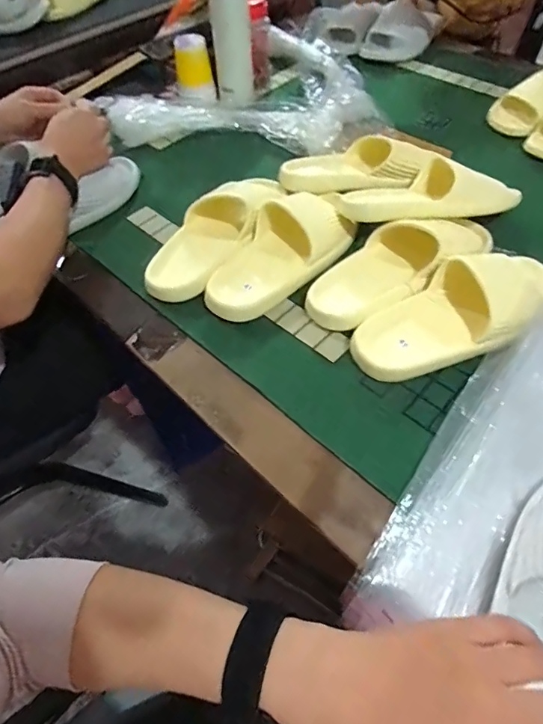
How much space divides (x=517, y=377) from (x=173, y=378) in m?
0.362

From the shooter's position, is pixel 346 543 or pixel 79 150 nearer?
pixel 346 543

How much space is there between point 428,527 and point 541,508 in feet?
0.316

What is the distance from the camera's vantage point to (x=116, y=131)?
791mm

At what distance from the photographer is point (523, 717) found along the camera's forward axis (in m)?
0.224

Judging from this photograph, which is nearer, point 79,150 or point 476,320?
point 476,320

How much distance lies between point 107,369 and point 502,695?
686 millimetres

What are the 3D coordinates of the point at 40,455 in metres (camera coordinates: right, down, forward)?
(-0.383, 0.155, 0.781)

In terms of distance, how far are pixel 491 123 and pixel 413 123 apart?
0.397ft

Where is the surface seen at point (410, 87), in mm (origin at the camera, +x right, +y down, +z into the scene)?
(247, -489, 841)

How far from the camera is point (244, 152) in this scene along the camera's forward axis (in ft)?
2.611

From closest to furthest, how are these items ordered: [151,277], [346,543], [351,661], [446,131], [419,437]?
[351,661] < [346,543] < [419,437] < [151,277] < [446,131]

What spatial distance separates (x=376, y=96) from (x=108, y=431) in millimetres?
911

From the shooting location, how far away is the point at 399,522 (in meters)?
0.421

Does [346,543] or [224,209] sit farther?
[224,209]

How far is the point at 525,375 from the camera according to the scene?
474 millimetres

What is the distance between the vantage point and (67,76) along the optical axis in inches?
33.82

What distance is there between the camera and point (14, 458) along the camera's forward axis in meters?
0.752

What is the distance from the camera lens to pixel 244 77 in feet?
2.720

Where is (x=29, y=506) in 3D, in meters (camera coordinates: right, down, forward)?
(-0.555, 0.332, 1.084)

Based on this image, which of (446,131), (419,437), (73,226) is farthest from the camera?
(446,131)

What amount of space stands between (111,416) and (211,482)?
0.945ft

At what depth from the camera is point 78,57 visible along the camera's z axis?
0.861 metres
